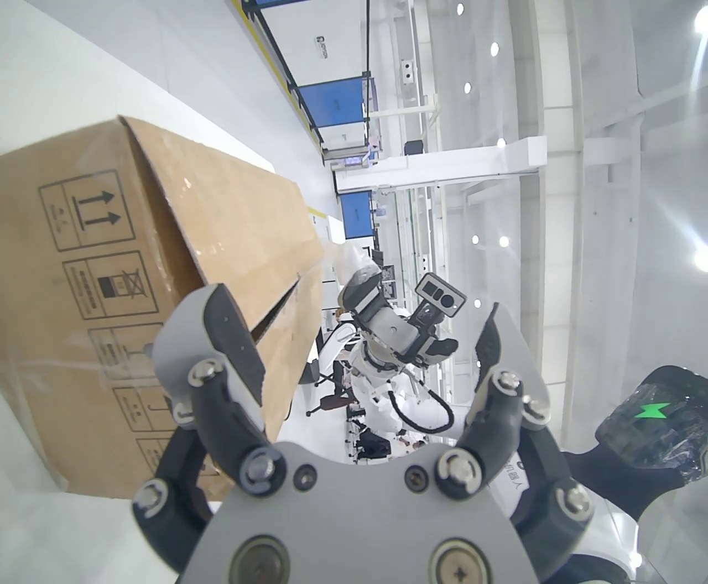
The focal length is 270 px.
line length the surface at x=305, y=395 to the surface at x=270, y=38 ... 3.83 meters
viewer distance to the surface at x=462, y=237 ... 6.23 meters
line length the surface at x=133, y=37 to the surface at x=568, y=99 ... 5.28 meters
